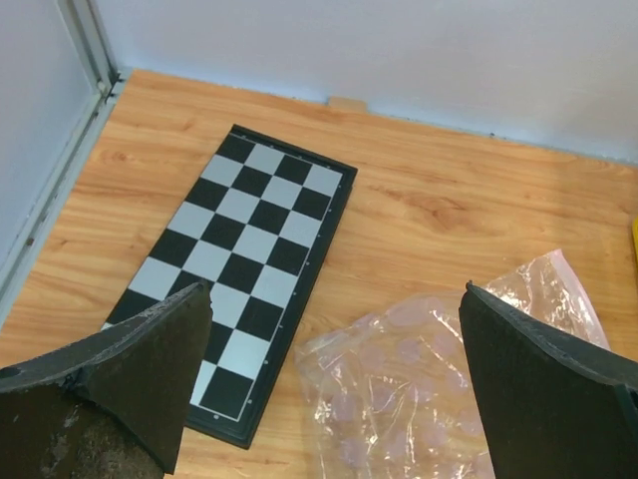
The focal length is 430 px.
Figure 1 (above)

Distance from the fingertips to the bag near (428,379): thirteen inches.
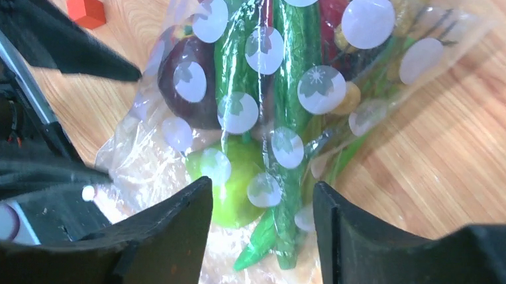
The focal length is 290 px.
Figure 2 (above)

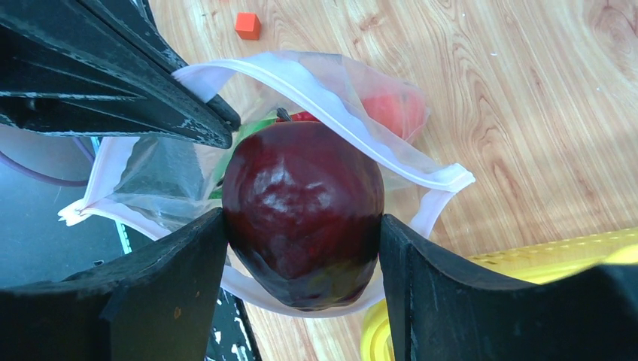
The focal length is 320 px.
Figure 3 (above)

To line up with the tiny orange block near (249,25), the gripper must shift left.
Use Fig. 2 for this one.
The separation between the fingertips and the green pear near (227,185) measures two inches.
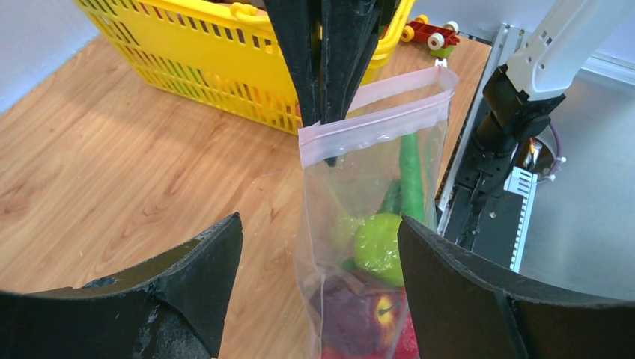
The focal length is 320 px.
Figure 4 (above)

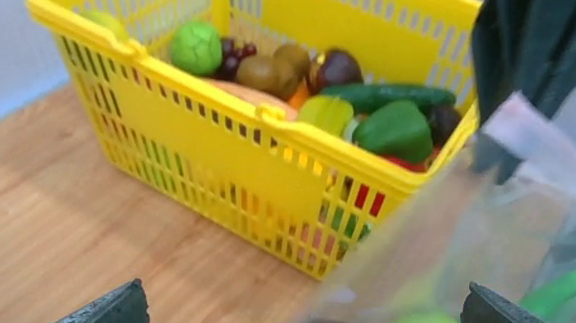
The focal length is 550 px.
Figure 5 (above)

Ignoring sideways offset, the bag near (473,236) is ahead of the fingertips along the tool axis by two inches.
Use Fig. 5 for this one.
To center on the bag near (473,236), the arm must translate right.
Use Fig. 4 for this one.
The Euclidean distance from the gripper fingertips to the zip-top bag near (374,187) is two inches.
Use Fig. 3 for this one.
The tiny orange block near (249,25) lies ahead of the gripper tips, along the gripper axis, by fourteen inches.
